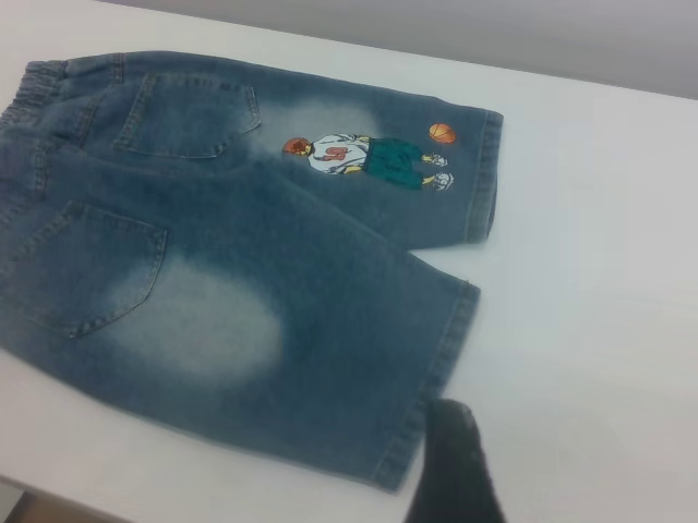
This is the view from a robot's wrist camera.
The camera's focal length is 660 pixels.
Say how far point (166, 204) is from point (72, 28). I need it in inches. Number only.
14.5
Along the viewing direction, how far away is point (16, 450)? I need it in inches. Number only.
19.0
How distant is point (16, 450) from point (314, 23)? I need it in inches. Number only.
24.5
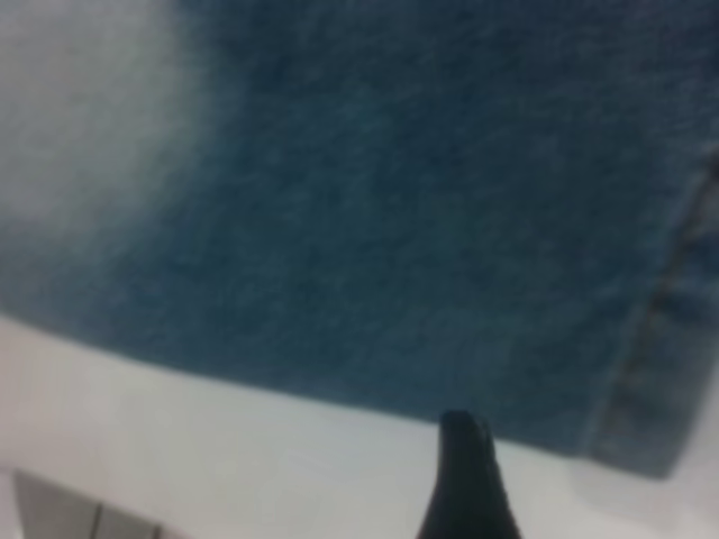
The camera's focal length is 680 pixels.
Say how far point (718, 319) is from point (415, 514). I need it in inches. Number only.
4.7
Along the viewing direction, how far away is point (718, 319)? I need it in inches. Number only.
6.6
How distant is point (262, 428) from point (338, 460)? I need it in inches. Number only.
1.3
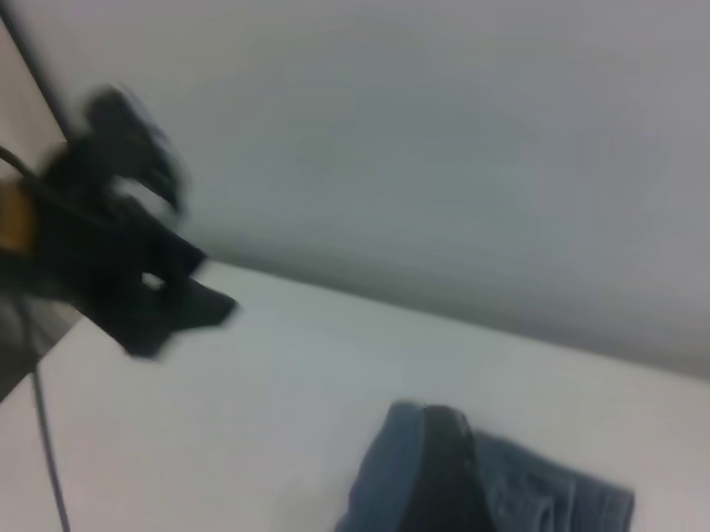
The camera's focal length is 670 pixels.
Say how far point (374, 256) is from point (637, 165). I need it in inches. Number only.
16.6
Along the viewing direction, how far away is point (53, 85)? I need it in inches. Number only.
43.1
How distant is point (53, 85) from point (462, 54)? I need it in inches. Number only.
27.9
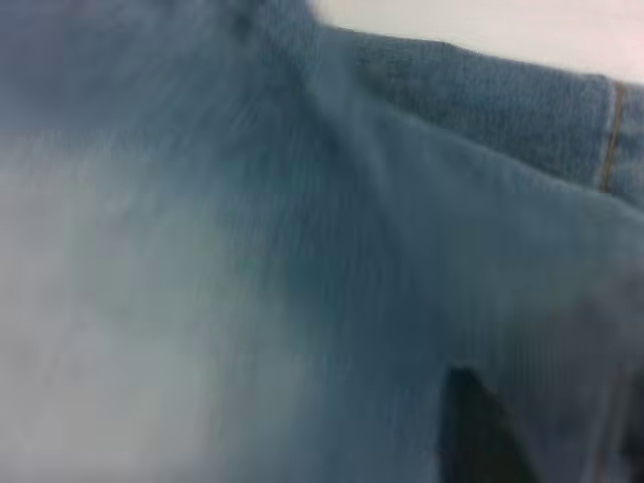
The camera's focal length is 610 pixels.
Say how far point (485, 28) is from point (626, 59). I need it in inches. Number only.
2.5
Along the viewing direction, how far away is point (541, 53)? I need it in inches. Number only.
10.9
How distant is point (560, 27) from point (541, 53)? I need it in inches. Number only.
0.6
